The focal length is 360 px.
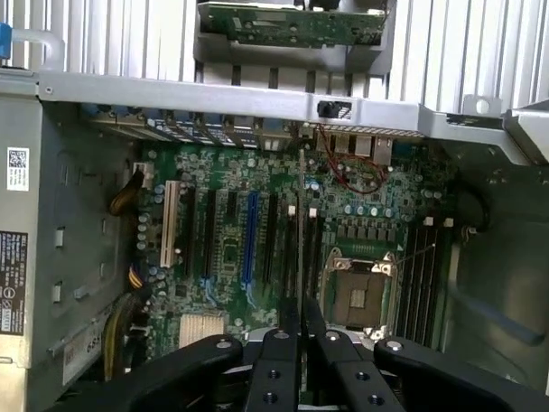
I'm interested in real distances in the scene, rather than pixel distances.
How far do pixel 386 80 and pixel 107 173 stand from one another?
295mm

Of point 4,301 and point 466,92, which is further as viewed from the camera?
point 466,92

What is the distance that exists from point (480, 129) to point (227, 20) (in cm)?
22.5

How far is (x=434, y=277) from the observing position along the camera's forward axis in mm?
371

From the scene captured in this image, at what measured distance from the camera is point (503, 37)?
0.38m

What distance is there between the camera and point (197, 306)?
367 mm

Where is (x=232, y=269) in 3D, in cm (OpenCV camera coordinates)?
(-4.3, 6.5, 36.5)

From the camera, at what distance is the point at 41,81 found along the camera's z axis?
0.20 meters

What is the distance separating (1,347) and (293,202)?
10.13 inches

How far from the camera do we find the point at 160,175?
1.182 feet

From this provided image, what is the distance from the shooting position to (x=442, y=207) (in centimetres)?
36.7

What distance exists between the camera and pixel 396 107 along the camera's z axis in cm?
21.0

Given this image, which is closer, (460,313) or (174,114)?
(174,114)

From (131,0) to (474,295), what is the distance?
452 mm

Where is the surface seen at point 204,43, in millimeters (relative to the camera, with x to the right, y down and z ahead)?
(-68, -159, 345)

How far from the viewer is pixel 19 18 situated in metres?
0.36

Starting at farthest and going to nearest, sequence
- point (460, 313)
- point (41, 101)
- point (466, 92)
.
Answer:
1. point (466, 92)
2. point (460, 313)
3. point (41, 101)

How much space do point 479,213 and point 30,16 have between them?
491 mm

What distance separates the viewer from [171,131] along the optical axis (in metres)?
0.28

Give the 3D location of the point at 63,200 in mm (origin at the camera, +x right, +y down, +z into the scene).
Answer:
(-146, -4, 242)

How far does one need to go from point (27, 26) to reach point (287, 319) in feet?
1.38

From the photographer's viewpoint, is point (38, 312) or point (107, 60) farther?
point (107, 60)

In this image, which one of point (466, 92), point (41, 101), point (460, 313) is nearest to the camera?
point (41, 101)
